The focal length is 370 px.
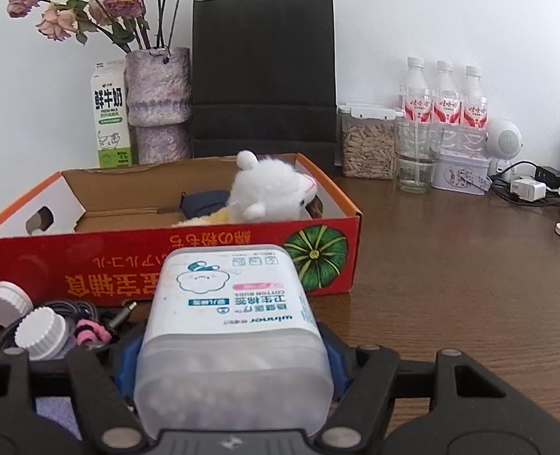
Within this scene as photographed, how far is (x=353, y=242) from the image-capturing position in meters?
0.293

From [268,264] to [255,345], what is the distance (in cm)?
4.4

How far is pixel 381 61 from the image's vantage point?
2.173 feet

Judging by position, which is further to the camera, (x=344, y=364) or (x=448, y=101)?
(x=448, y=101)

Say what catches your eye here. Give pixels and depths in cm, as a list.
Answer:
- counter (484, 304): 29.4 cm
- cotton swab tub (233, 319): 11.3 cm
- plush toy (273, 191): 25.9 cm

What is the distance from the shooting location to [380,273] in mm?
346

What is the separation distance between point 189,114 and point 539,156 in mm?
754

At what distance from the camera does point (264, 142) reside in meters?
0.644

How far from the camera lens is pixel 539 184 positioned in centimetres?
57.6

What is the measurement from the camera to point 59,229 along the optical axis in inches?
15.23

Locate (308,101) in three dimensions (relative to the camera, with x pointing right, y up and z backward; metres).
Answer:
(0.051, 0.211, -0.605)

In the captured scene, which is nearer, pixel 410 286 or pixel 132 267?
pixel 132 267

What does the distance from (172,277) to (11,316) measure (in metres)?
0.199

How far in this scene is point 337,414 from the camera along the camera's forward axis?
65mm

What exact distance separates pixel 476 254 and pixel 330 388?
35.2 centimetres

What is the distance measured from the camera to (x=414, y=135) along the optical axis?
0.581 metres

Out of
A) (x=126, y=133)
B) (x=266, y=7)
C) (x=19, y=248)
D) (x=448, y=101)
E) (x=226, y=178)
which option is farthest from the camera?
(x=126, y=133)

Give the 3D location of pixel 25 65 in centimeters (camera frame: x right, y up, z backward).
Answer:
(-64.0, 43.3, -73.2)
